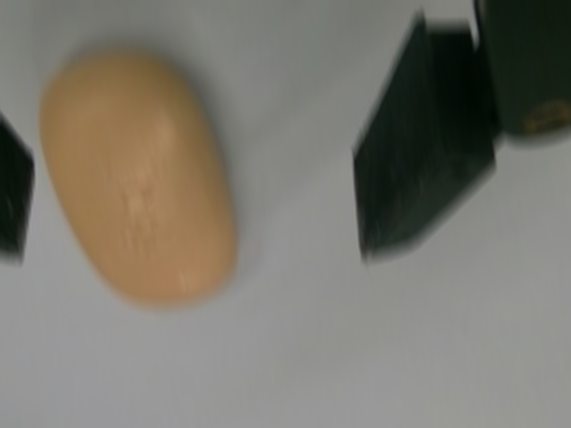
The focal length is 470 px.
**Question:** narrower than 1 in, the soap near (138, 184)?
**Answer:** No.

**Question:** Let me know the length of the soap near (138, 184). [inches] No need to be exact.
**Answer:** I make the soap near (138, 184) about 3 in.

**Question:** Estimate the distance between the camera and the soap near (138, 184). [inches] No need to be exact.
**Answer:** The soap near (138, 184) sits about 6 in away.

